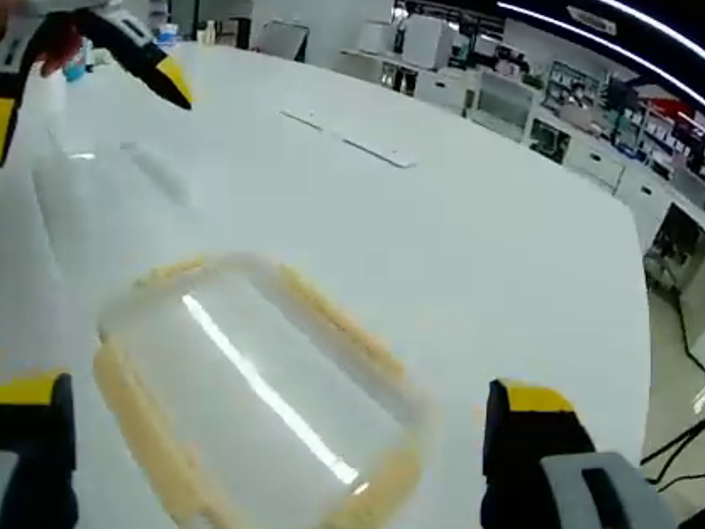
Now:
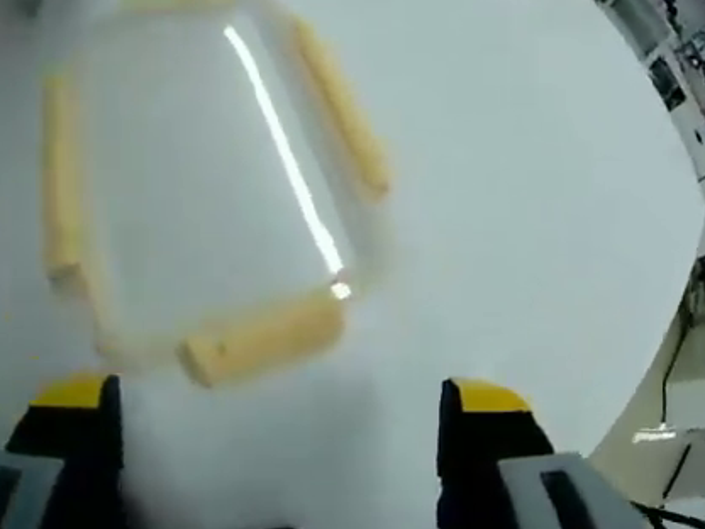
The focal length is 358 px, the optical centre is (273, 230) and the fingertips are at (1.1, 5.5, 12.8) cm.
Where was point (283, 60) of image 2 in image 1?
[287, 306]
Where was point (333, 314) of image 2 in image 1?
[411, 459]
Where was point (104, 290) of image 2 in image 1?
[235, 515]
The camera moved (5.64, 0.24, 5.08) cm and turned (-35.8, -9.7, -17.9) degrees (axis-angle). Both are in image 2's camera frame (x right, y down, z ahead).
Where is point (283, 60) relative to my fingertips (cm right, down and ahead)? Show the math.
Same point in image 1: (287, 306)
Lens distortion: significant, but it mostly cancels in the depth
Without the rotation = (287, 306) rotated by (35.8, 9.7, 17.9) degrees = (364, 86)
Parallax in x = 364 - 283 = 81 px
Pixels from centre = 364 - 273 = 91 px
Depth = (focal length · move right - pixels from centre · move ahead) / parallax = (358 · 5.64 - 91 · 5.08) / 81 = (2019.12 - 462.28) / 81 = 1556.84 / 81 = 19.2 cm
Right of the camera ≈ 0.6 cm
Down from the camera ≈ -9.9 cm
From the fingertips = (right, down, depth) - fingertips = (0.6, -9.9, 19.2) - (1.1, 5.5, 12.8) = (-0.5, -15.4, 6.4) cm
If I closed now, would that point be between the fingertips? no
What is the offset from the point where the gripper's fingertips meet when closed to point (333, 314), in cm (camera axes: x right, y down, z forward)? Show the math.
Same point in image 1: (411, 459)
Lens distortion: significant, but it mostly cancels in the depth
Without the rotation = (411, 459) rotated by (35.8, 9.7, 17.9) degrees = (415, 253)
Parallax in x = 415 - 333 = 82 px
Pixels from centre = 415 - 273 = 142 px
Depth = (focal length · move right - pixels from centre · move ahead) / parallax = (358 · 5.64 - 142 · 5.08) / 82 = (2019.12 - 721.36) / 82 = 1297.76 / 82 = 15.8 cm
Right of the camera ≈ 2.7 cm
Down from the camera ≈ 3.9 cm
From the fingertips = (right, down, depth) - fingertips = (2.7, 3.9, 15.8) - (1.1, 5.5, 12.8) = (1.6, -1.6, 3.0) cm
If I closed now, would that point be between the fingertips? no
